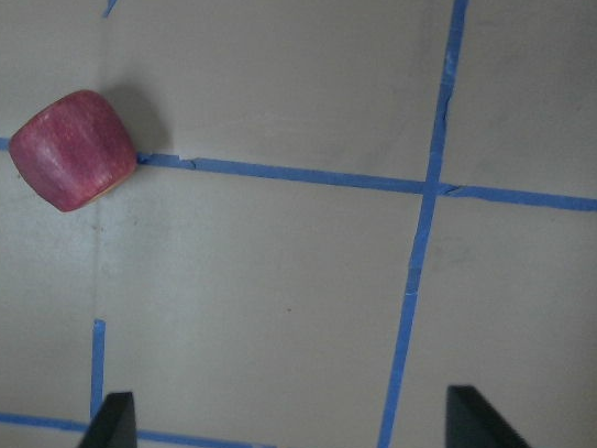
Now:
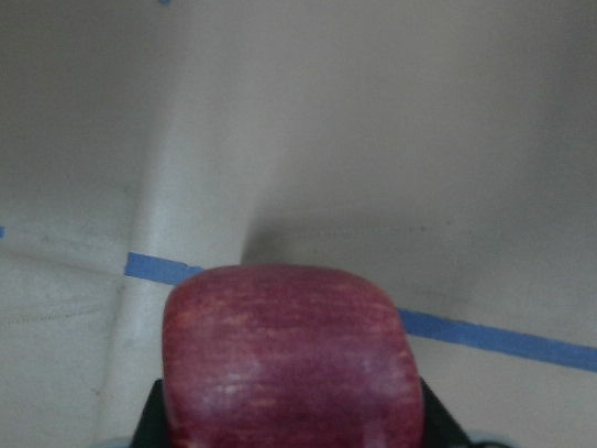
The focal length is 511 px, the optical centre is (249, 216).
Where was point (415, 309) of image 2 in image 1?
[254, 163]
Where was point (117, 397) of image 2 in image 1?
[105, 231]
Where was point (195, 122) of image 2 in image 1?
[128, 75]
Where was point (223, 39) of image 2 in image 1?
[137, 31]
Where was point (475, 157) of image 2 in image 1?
[271, 79]
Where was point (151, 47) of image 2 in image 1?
[102, 39]
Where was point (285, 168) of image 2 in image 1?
[177, 94]
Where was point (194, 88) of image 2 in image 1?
[126, 57]
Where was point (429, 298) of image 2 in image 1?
[260, 156]
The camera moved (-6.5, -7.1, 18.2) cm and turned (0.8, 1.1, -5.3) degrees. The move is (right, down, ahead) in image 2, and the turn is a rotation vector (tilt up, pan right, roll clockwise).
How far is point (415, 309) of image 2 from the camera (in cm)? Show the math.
Match in image 1: (254, 163)
Lens distortion: small
Corrected for the turn = (254, 163) rotated by (-0.8, -1.1, 5.3) degrees = (249, 170)
Disparity in x = 249 − 415 = -166 px
Pixels from centre = 249 − 249 = 0 px
Depth = (focal length × move right − pixels from centre × move ahead) ÷ disparity = (511 × (-6.5) − 0 × 18.2) ÷ (-166) = (-3321.5 − 0) ÷ (-166) = -3321.5 ÷ (-166) = 20.0 cm
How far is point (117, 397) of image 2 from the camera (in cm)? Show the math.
Match in image 1: (105, 231)
Lens distortion: small
Corrected for the turn = (105, 231) rotated by (-0.8, -1.1, 5.3) degrees = (93, 224)
Disparity in y = 224 − 397 = -173 px
Pixels from centre = 224 − 216 = 8 px
Depth = (focal length × move down − pixels from centre × move ahead) ÷ disparity = (511 × (-7.1) − 8 × 18.2) ÷ (-173) = (-3628.1 − 145.6) ÷ (-173) = -3773.7 ÷ (-173) = 21.8 cm
